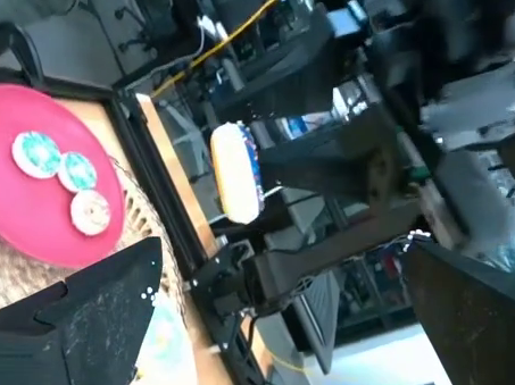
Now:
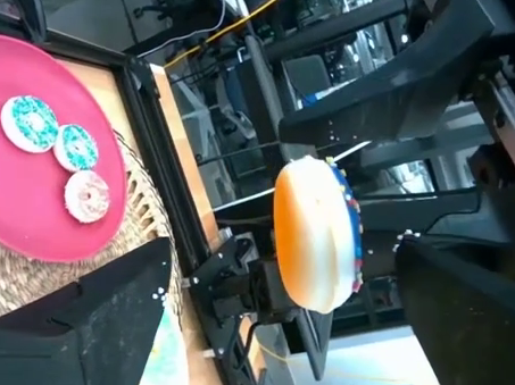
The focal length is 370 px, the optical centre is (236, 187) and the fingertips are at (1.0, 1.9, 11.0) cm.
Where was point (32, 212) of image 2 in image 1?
[44, 227]
